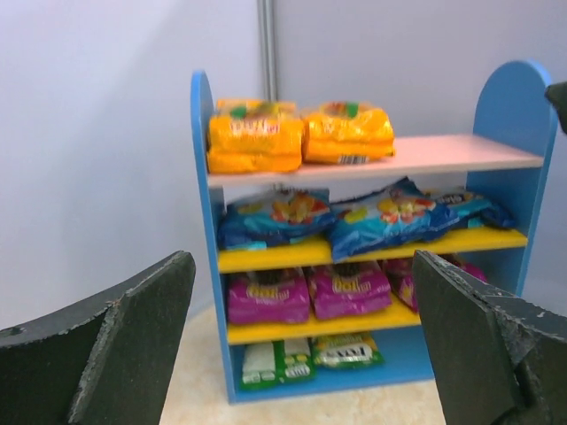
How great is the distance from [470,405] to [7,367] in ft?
0.330

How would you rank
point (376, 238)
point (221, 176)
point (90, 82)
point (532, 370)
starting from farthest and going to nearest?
point (90, 82), point (376, 238), point (221, 176), point (532, 370)

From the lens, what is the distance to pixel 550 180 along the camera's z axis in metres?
0.695

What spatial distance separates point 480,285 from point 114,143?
0.740 m

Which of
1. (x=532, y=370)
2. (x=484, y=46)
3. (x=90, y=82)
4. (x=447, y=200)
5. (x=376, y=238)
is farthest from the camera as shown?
(x=484, y=46)

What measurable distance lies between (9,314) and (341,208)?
22.21 inches

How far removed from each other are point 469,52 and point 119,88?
679 millimetres

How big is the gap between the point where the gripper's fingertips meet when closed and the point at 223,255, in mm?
448

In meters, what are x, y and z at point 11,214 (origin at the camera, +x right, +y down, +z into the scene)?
(-0.423, 0.003, 0.611)

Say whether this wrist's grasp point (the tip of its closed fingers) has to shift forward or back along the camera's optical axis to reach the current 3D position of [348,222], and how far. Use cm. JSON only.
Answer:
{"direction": "forward", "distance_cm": 43.9}

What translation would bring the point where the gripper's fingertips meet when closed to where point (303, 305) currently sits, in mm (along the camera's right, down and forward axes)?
(25, 129, 462)

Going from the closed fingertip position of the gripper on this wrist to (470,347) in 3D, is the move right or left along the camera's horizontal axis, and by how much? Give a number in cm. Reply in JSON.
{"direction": "right", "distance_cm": 4.1}

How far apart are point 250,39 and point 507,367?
101.3 cm

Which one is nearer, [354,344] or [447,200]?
[447,200]

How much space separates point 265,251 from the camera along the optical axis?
592mm

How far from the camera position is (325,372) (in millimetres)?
703

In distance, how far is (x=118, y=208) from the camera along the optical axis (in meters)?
0.755

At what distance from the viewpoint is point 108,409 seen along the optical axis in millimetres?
86

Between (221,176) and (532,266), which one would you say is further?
(532,266)

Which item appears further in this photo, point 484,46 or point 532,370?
point 484,46

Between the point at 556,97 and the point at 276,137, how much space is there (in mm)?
322

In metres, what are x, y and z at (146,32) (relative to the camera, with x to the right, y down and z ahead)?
(-0.260, -0.344, 0.739)

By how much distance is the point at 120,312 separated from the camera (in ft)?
0.302

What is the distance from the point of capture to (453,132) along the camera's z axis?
0.805 meters

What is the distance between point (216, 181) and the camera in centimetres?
51.7

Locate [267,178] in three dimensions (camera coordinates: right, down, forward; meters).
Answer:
(-0.020, -0.046, 0.520)

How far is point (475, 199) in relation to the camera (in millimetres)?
616
